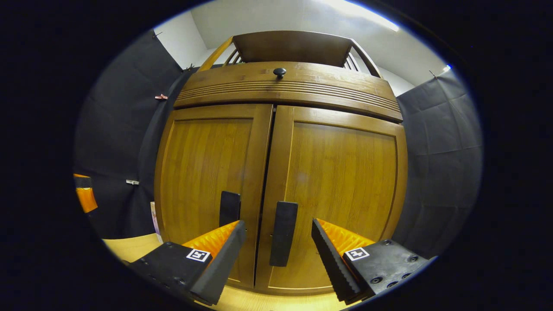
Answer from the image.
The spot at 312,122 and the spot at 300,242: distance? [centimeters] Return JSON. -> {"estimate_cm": 23}
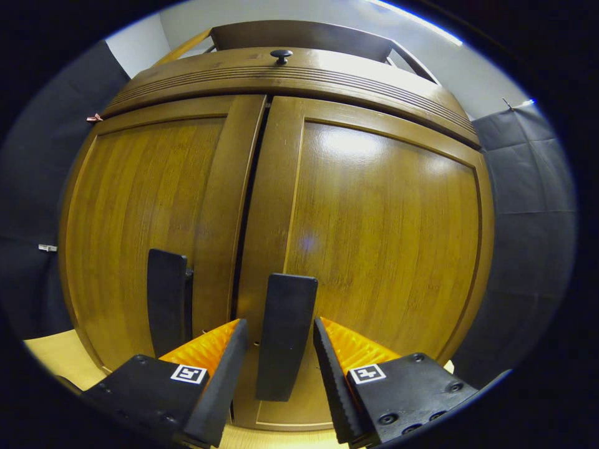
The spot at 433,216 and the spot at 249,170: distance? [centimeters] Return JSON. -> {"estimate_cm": 17}
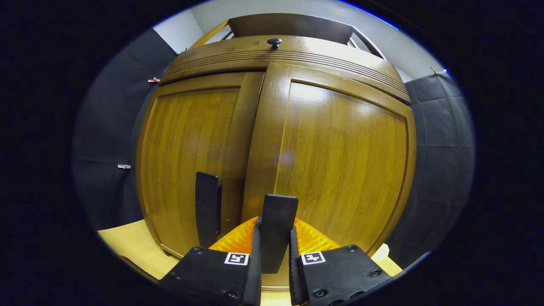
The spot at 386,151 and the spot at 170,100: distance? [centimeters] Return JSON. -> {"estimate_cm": 38}
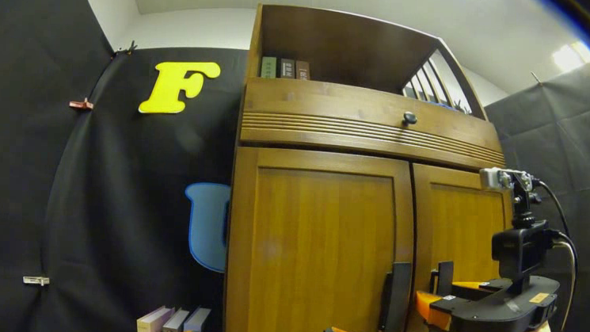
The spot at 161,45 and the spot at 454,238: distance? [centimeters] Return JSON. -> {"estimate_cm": 140}
